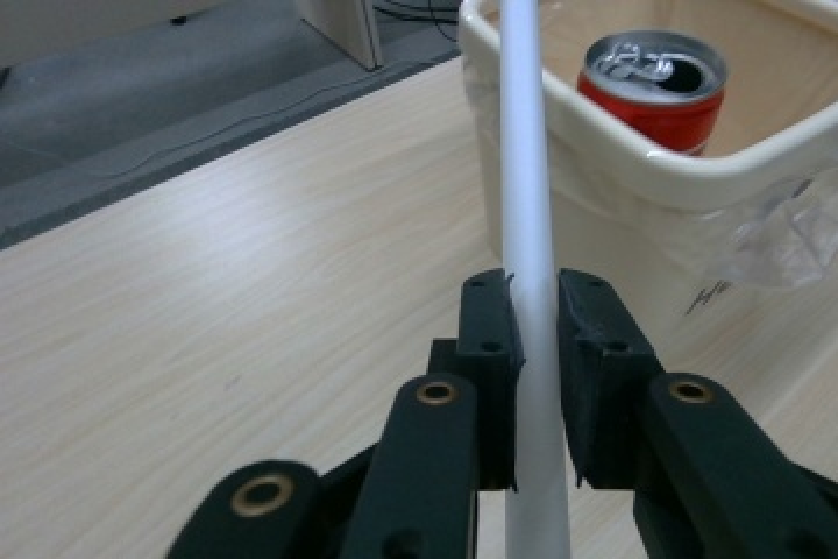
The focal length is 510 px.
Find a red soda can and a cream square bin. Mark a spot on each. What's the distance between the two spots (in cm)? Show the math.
Red soda can: at (652, 75), depth ≈ 19.1 cm
Cream square bin: at (676, 224), depth ≈ 18.0 cm
Offset in the image plane ≈ 5.8 cm
Depth offset = 19.1 - 18.0 = 1.1 cm
Straight-line distance = √(offset in the image plane² + depth offset²) = √(5.8² + 1.1²) = 5.9 cm
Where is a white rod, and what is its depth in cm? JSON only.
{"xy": [538, 501], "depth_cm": 8.8}
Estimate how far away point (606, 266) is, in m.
0.228
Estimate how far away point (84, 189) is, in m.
1.344
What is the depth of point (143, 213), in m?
0.368
